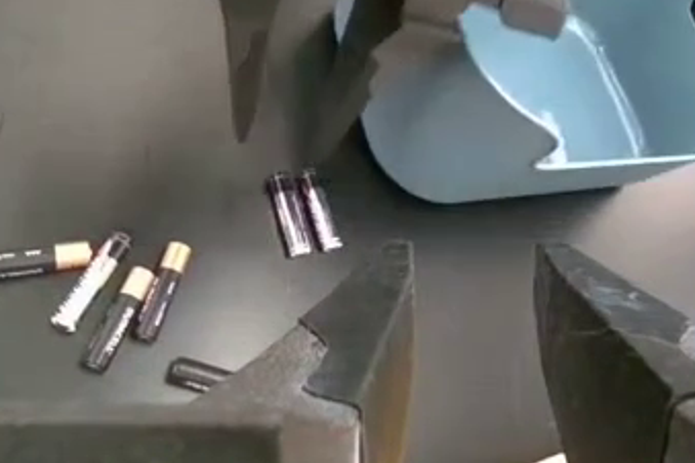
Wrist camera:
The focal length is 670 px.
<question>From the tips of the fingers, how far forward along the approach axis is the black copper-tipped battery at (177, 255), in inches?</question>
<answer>6.3 in forward.</answer>
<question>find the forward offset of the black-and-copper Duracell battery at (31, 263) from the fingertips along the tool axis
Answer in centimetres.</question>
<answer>13.2 cm or so.</answer>
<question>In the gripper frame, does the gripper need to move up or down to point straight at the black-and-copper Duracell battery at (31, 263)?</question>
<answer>Go down.</answer>
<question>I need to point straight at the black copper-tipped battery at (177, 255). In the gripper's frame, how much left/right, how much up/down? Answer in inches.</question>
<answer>The gripper should go 4.3 in left and 3.3 in down.</answer>
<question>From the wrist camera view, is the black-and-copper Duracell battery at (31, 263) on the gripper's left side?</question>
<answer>yes</answer>
